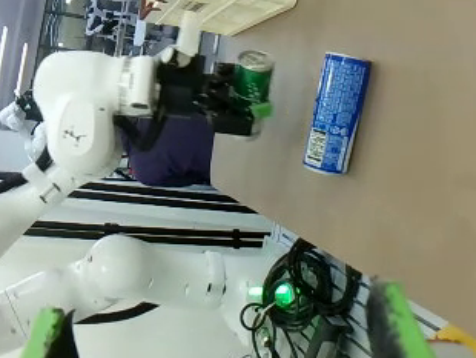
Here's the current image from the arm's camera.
Side to side, the width of the blue can at (x=344, y=74) is about 5.1 centimeters.
When the green can at (x=252, y=69) and the blue can at (x=344, y=74) are compared by camera distance, the farther is the green can.
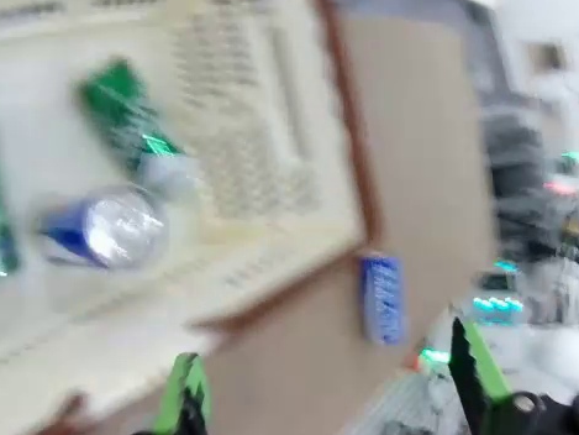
When the basket at (x=24, y=4) and the blue can at (x=385, y=328) are compared by camera distance, the farther is the blue can.
